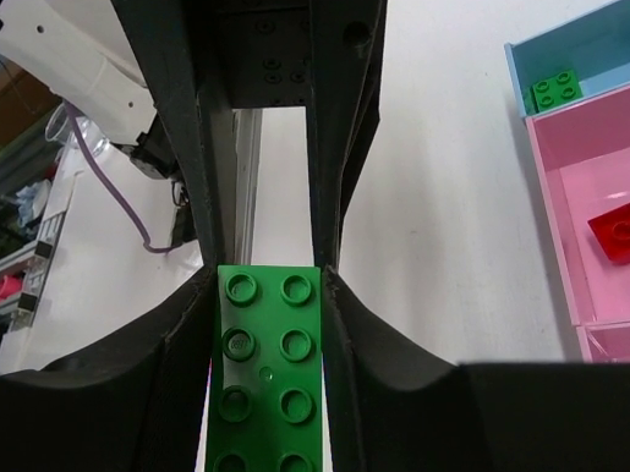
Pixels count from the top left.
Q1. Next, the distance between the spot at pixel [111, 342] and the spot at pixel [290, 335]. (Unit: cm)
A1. 6.1 cm

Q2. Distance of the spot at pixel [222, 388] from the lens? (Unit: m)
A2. 0.132 m

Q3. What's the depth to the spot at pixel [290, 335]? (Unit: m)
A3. 0.138 m

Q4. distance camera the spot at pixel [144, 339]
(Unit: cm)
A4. 8.7 cm

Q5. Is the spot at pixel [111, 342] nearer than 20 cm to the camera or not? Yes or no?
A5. yes

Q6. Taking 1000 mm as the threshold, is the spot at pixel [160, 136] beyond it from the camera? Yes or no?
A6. no

